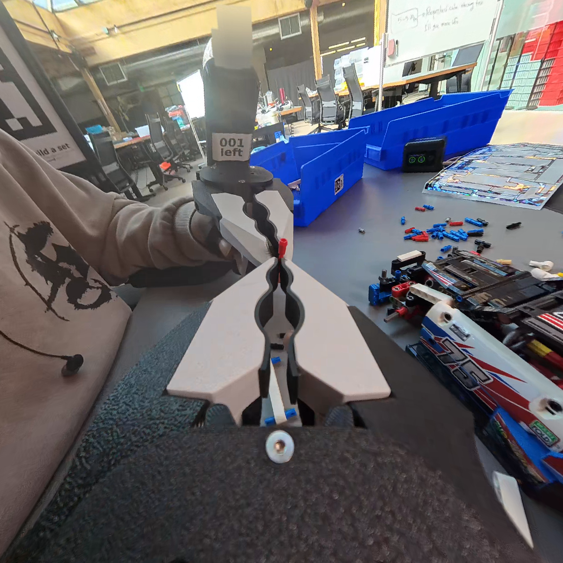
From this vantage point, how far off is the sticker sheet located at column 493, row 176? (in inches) around 15.1 inches
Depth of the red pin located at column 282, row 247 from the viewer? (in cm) around 15.4 centimetres
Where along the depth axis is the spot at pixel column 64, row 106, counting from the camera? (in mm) around 558 millimetres
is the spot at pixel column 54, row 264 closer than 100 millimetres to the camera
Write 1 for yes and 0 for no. 0
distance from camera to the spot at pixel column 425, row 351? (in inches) around 7.4 inches
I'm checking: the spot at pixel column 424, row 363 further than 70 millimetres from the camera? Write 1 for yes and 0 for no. 1
